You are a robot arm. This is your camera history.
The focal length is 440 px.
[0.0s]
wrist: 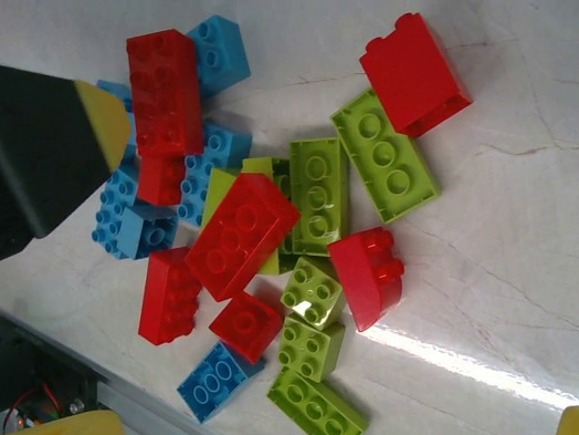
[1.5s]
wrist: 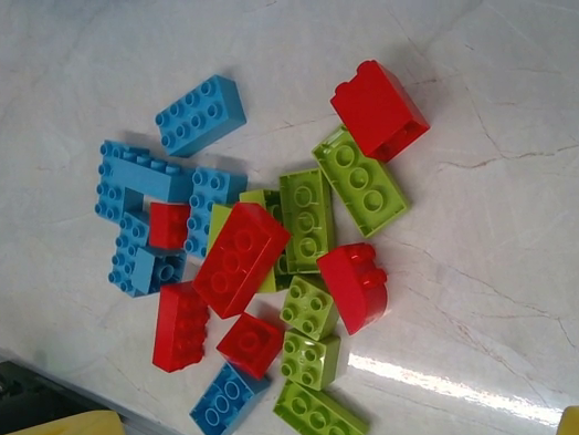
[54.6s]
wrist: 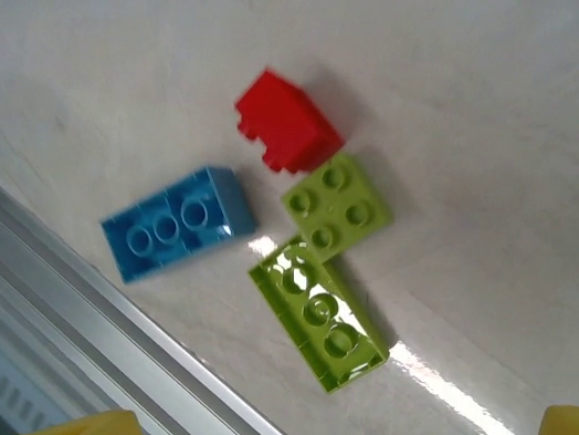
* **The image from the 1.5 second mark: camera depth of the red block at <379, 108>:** 22.2 cm
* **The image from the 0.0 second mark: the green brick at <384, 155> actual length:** 6.3 cm
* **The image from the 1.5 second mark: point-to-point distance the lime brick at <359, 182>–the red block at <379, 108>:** 4.7 cm
